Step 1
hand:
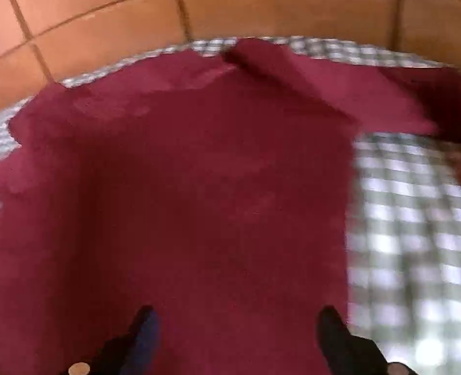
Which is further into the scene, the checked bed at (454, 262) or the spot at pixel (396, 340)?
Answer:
Of the two, the checked bed at (454, 262) and the spot at pixel (396, 340), the farther is the checked bed at (454, 262).
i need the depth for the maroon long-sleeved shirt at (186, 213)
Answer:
The distance from the camera to the maroon long-sleeved shirt at (186, 213) comes out to 9.9 in.
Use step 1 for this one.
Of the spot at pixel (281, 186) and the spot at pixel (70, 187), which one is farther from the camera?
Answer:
In terms of distance to the camera, between the spot at pixel (70, 187) and the spot at pixel (281, 186) the larger belongs to the spot at pixel (70, 187).
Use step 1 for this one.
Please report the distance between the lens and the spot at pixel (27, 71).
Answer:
The distance from the camera to the spot at pixel (27, 71) comes out to 23.9 in.
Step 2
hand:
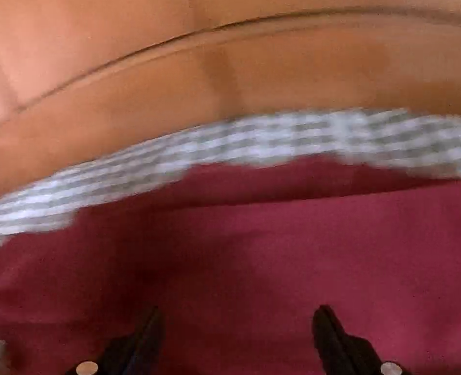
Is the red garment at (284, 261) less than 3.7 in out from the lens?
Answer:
No.
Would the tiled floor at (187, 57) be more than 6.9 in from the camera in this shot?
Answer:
Yes.
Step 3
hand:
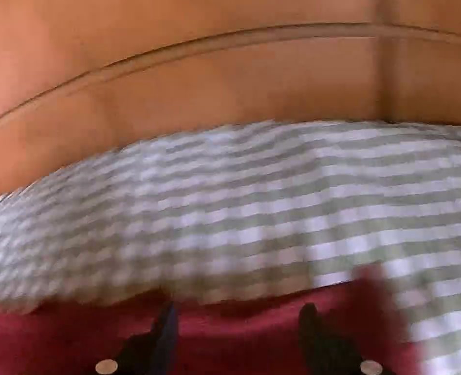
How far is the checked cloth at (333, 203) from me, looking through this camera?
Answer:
The image puts the checked cloth at (333, 203) at a depth of 10.3 in.
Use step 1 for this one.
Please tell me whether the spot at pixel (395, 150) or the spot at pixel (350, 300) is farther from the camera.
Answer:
Measured from the camera, the farther of the spot at pixel (395, 150) and the spot at pixel (350, 300) is the spot at pixel (395, 150).
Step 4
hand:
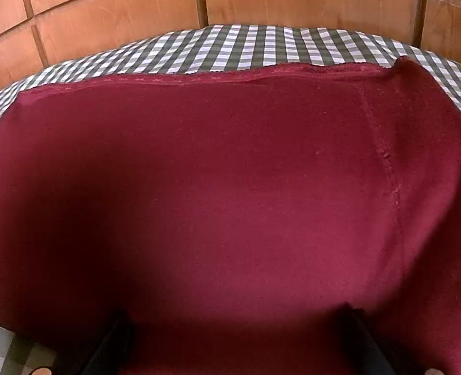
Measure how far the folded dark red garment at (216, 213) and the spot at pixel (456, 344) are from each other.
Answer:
The folded dark red garment at (216, 213) and the spot at pixel (456, 344) are 4.5 in apart.
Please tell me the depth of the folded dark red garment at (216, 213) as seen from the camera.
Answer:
The folded dark red garment at (216, 213) is at a depth of 5.2 in.
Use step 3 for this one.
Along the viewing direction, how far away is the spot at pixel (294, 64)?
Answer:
The range from the camera to the spot at pixel (294, 64) is 14.9 in.
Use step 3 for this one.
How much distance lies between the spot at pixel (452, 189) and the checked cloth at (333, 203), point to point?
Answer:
The estimated distance from the checked cloth at (333, 203) to the spot at pixel (452, 189) is 5.5 in.
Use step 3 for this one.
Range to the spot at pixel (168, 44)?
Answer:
The distance from the camera to the spot at pixel (168, 44) comes out to 14.2 in.
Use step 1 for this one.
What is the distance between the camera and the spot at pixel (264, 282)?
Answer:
The depth at the spot at pixel (264, 282) is 7.9 in.
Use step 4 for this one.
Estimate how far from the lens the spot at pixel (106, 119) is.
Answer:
In camera coordinates, the spot at pixel (106, 119) has a depth of 7.9 in.
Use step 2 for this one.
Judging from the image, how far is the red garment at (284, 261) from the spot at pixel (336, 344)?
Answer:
Between the red garment at (284, 261) and the spot at pixel (336, 344), the distance is 4.0 in.
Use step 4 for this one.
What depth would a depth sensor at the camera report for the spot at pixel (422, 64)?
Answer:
The z-distance from the camera to the spot at pixel (422, 64) is 14.0 in.
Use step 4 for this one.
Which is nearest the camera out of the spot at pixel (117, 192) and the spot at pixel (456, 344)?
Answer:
Between the spot at pixel (117, 192) and the spot at pixel (456, 344), the one more in the foreground is the spot at pixel (456, 344).
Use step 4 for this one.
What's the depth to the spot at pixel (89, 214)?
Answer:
From the lens, the spot at pixel (89, 214) is about 5.6 in away.
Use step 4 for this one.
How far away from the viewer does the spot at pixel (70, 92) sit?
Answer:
The depth at the spot at pixel (70, 92) is 10.2 in.
